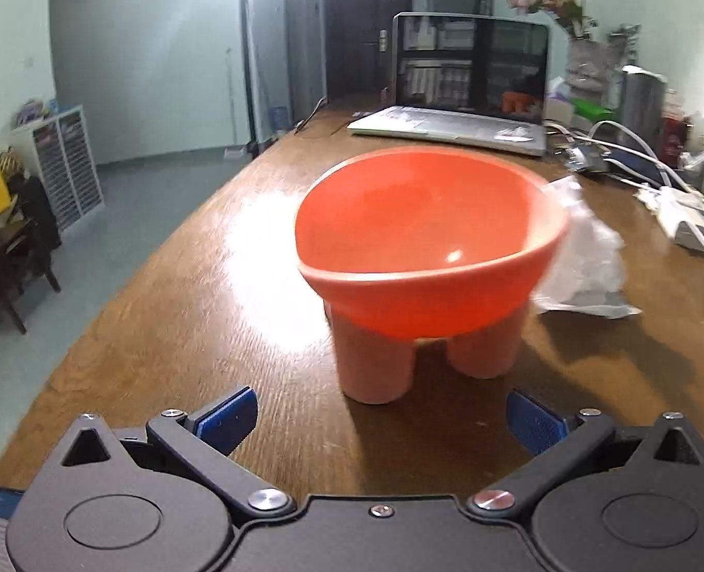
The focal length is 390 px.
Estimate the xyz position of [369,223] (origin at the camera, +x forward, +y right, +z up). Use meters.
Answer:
(0.212, 0.009, 0.035)

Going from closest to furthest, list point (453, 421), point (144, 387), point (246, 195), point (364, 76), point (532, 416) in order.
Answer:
point (532, 416), point (453, 421), point (144, 387), point (246, 195), point (364, 76)

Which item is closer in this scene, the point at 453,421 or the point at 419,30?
the point at 453,421

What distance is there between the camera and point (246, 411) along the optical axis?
12.6 cm

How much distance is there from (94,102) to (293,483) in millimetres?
4441

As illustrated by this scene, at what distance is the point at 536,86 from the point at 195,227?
0.665 metres

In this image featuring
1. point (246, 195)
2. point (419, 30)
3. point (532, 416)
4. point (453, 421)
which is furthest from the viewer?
point (419, 30)

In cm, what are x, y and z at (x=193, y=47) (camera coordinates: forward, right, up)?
(276.7, -146.1, 212.5)

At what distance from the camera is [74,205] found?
2.218 m

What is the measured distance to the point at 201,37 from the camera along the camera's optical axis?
270.8 centimetres

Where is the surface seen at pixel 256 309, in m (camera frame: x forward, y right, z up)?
(0.249, -0.063, -0.015)

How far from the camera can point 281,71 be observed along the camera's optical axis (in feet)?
11.134

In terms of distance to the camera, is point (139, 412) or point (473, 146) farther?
point (473, 146)

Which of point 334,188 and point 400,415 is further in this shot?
point 334,188

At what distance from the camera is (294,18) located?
3407mm

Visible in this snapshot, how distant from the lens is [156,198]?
254.1cm

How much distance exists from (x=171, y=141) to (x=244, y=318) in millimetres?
3822

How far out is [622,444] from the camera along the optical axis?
0.071 meters

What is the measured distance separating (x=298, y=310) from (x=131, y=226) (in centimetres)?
242.5

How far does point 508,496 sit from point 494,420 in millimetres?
120

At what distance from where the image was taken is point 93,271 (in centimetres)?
176.8

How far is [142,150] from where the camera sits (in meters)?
3.401

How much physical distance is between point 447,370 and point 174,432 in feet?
0.486
